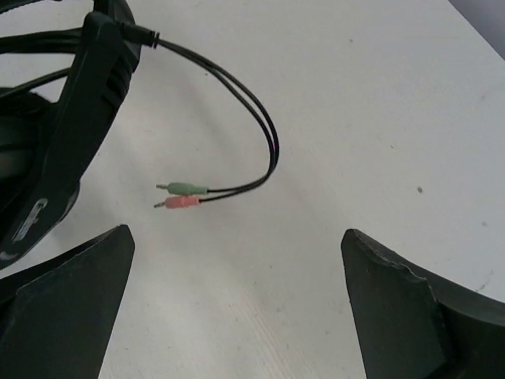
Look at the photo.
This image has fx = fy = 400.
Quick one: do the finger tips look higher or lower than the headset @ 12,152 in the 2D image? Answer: lower
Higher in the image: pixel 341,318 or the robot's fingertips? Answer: the robot's fingertips
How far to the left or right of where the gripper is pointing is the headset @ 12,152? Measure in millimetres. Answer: left: 92 mm
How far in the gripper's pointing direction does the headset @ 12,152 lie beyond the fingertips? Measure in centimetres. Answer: roughly 3.2 cm
